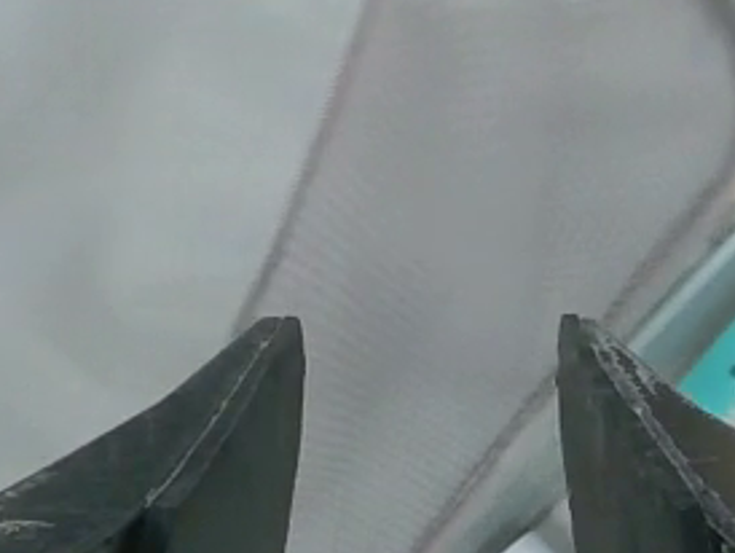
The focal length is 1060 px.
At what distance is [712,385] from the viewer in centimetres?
34.5

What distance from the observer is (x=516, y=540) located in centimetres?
35.6

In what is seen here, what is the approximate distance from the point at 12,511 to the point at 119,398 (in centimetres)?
13.3

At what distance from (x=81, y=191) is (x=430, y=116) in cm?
7.5

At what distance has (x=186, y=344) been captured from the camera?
0.715ft

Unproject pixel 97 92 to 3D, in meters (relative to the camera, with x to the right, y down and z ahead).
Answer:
(-0.046, -0.032, 0.183)

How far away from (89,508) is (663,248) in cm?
24.6

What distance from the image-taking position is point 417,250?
9.62 inches

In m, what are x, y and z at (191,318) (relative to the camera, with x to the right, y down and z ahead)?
(-0.035, 0.008, 0.216)

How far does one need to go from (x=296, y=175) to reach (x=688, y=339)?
7.40 inches

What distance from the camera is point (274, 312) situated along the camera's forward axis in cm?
22.8

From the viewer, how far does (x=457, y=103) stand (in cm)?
22.7

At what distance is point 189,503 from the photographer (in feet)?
0.29

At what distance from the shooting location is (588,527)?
0.12m

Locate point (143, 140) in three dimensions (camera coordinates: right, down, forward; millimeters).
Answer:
(-40, -25, 193)

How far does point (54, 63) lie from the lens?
0.579ft
